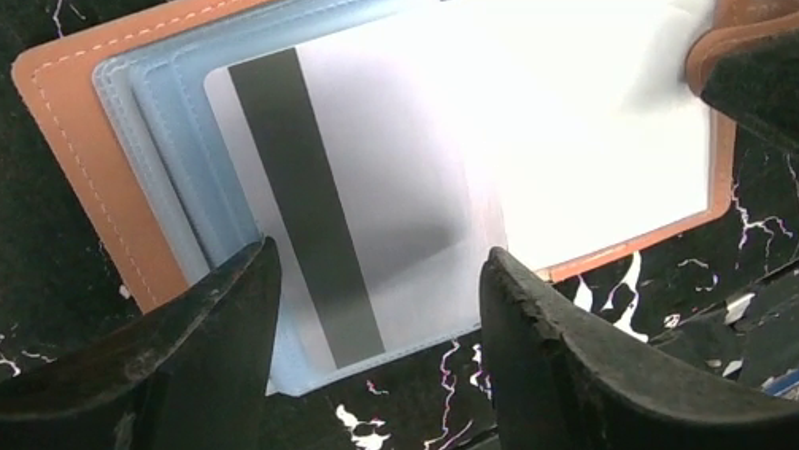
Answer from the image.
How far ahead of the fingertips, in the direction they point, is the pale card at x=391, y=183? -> Around 0.6 in
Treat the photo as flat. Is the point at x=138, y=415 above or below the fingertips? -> Below
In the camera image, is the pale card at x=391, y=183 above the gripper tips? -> Yes
